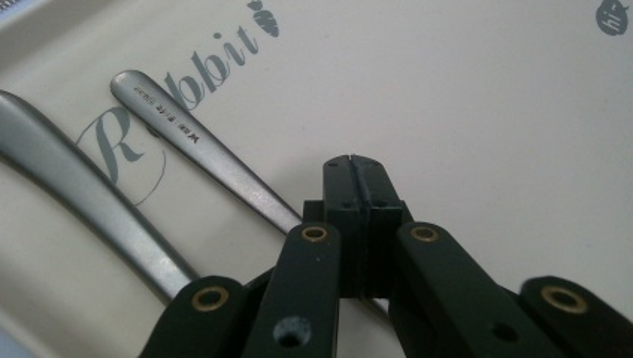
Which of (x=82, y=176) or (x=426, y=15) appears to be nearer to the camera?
(x=82, y=176)

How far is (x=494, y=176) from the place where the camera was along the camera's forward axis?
0.433 ft

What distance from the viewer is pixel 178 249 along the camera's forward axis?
3.87 inches

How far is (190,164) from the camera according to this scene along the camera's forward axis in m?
0.109

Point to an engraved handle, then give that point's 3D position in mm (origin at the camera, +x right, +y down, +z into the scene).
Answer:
(194,146), at (-42, -11, 111)

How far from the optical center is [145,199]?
10.2 centimetres

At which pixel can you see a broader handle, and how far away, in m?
(82, 194), 0.094 m

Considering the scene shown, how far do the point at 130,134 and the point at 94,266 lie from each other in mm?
43

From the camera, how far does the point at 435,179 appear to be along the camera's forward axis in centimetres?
12.6

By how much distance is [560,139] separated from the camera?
0.146 m

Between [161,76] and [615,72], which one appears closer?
[161,76]

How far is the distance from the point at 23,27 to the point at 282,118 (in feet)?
0.292

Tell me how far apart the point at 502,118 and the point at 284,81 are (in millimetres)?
97

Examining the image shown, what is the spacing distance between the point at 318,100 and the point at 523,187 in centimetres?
9.1

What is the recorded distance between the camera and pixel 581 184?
0.140 m

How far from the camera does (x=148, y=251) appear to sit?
9.2cm

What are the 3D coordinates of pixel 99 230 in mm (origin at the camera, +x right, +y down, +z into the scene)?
(-63, 15, 93)

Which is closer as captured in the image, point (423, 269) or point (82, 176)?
point (423, 269)

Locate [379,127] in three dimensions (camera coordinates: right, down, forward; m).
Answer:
(0.025, -0.020, 0.129)
